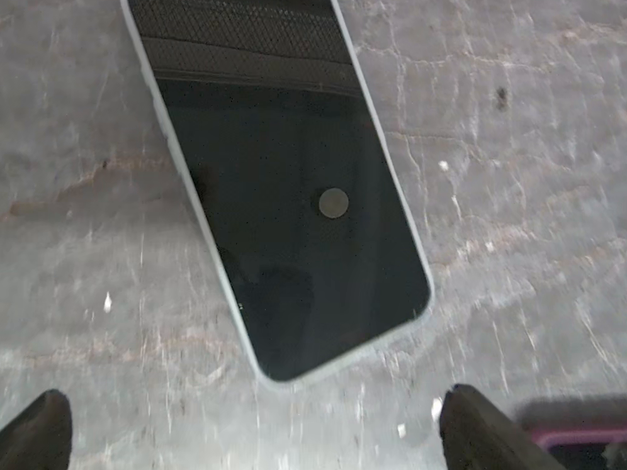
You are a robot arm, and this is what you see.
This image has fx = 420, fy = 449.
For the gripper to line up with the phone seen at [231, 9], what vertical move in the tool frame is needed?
Nudge it 70 mm up.
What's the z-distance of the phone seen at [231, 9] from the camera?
154 mm.
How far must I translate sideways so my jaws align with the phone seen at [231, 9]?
I'd say 8 mm left.
